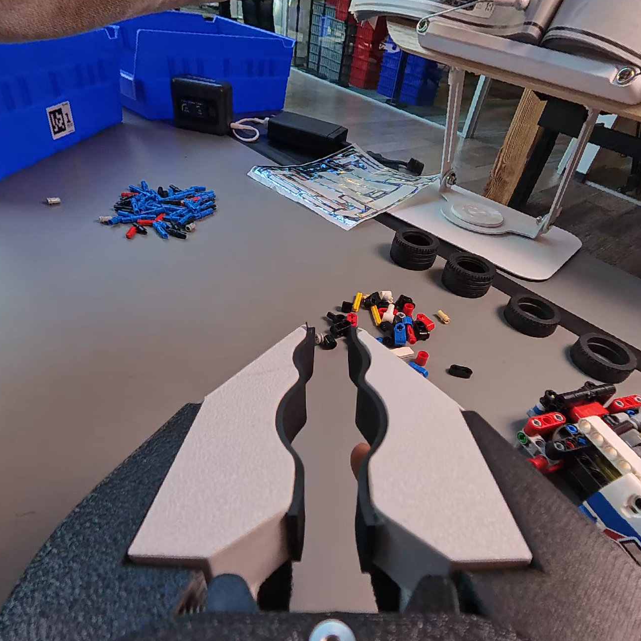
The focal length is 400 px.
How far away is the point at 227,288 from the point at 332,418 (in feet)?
0.474

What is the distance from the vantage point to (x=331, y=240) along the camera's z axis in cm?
40.4

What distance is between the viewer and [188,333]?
0.270 metres

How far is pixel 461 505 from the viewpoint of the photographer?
6.7 centimetres

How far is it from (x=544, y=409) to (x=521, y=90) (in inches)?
231.10

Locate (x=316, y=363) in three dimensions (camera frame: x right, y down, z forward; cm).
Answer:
(-0.2, 3.0, 26.4)

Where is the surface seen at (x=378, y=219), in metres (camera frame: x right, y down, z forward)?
(0.066, -0.109, 0.461)

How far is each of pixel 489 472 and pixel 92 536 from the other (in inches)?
2.83

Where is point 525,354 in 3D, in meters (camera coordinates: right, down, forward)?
(0.157, 0.027, 0.297)

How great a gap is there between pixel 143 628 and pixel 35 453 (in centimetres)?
17.9

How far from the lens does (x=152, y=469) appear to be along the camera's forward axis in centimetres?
7.7

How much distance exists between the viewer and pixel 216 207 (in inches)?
16.77

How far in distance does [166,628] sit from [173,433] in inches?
1.70

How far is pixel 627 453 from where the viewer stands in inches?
6.71

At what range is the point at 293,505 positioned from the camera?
6.9 centimetres

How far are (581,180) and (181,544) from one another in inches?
158.74

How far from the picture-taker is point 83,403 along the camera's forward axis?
0.216 meters

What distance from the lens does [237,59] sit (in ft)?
2.183
